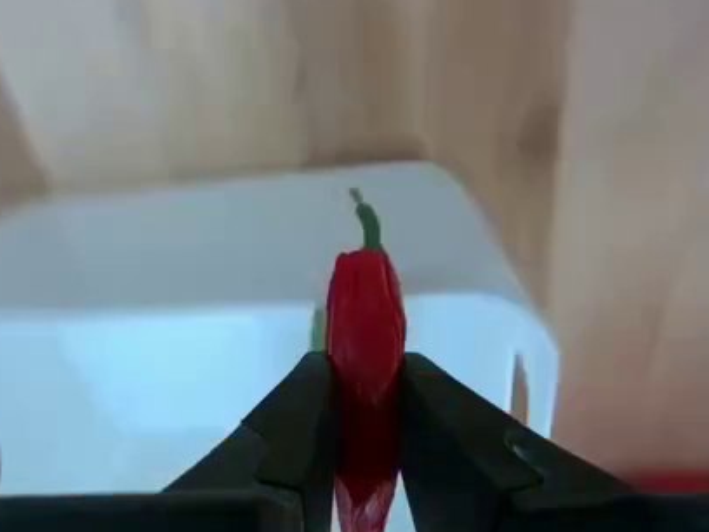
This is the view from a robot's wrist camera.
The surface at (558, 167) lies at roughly 19 cm from the camera.
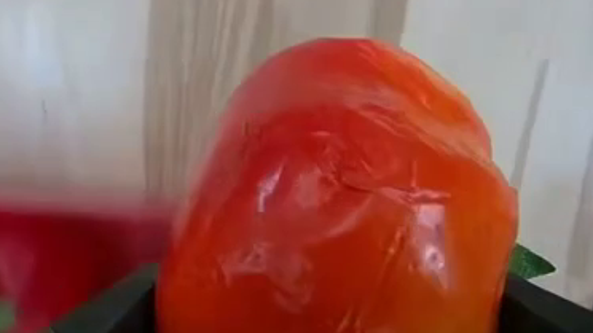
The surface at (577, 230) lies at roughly 26 cm from the camera.
